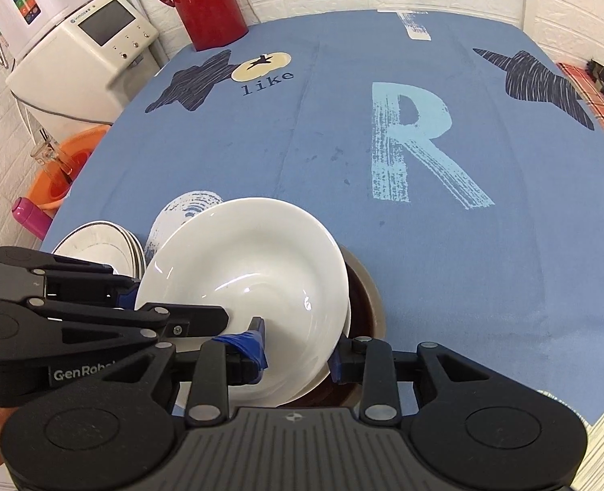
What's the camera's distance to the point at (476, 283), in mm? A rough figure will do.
210 millimeters.

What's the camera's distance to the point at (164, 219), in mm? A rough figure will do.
318 millimeters.

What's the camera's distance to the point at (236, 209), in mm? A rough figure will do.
150 millimeters.

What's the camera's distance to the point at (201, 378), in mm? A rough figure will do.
69 millimeters.

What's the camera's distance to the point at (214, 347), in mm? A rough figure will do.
90 millimeters.

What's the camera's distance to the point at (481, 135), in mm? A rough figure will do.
280 millimeters.

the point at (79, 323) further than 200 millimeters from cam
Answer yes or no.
No.

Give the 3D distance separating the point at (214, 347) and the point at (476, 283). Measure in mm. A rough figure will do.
205 millimeters.

